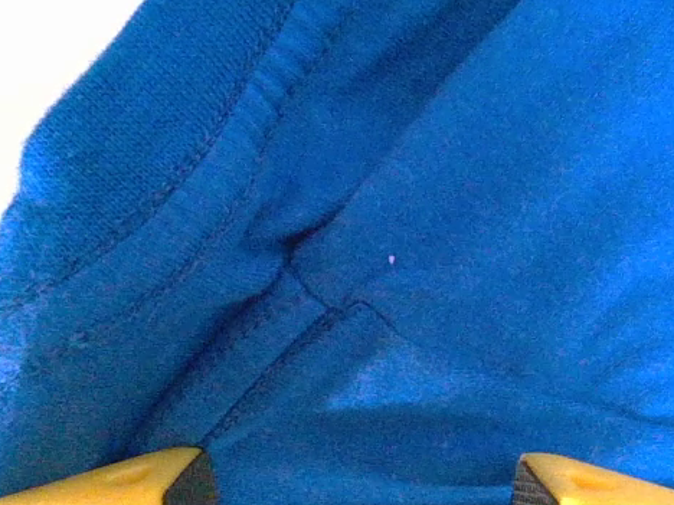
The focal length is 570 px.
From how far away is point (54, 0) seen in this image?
0.269ft

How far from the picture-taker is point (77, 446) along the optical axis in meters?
0.083

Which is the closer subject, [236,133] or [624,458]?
[236,133]

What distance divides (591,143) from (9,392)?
9.5cm

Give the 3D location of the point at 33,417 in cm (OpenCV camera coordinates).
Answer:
(-4.1, 2.3, 7.7)

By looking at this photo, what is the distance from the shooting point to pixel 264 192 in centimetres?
8.5

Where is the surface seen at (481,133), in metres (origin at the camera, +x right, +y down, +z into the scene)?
(0.023, -0.019, 0.092)

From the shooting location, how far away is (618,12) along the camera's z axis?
91mm

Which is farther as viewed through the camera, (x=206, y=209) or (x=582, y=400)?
(x=582, y=400)

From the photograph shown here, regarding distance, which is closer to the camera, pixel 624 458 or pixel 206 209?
pixel 206 209

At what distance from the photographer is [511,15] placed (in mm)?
89

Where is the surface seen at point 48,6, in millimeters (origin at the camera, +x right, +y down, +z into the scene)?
(-41, -35, 82)

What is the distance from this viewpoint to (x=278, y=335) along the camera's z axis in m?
0.091

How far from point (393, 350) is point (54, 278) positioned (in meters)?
0.052

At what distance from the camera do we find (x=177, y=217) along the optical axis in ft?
0.256

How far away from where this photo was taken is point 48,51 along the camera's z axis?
0.083m

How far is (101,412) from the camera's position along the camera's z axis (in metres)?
0.084

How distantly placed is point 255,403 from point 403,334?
27mm

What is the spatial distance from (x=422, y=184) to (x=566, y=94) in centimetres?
2.8

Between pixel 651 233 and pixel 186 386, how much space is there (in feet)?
0.275
